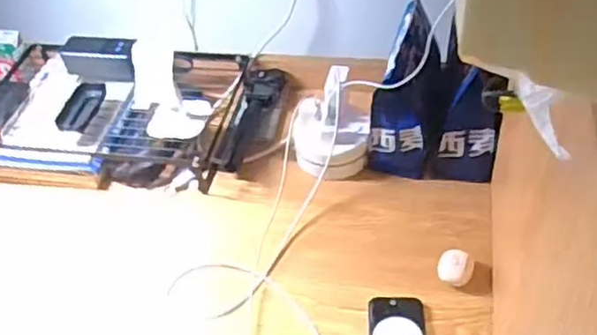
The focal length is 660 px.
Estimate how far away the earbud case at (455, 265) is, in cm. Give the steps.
Edge pixels: (455, 249), (455, 287)
Actual size ≈ 5.1 cm
Size in the image = 287 − 249 = 38 px
Depth = focal length × actual size ÷ size in the image = 660 × 5.1 ÷ 38 = 88.6 cm
